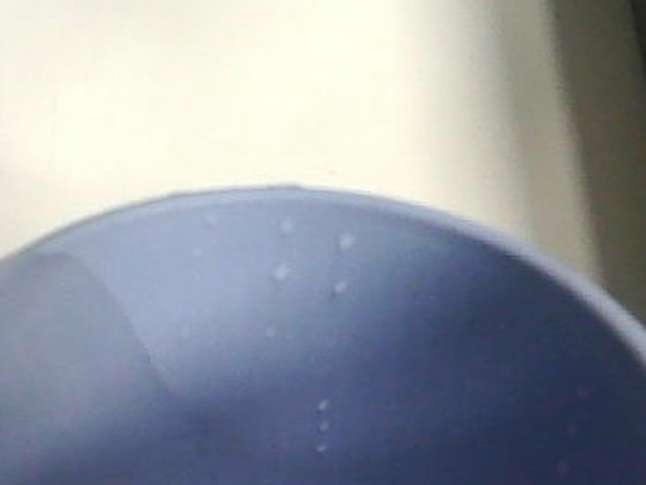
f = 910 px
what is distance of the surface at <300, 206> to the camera 11.5 centimetres
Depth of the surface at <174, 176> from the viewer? 36.8 centimetres
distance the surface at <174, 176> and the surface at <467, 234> 27.0 centimetres
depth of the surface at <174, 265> 11.6 centimetres
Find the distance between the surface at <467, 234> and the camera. 11.1 centimetres
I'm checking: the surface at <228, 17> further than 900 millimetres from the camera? no
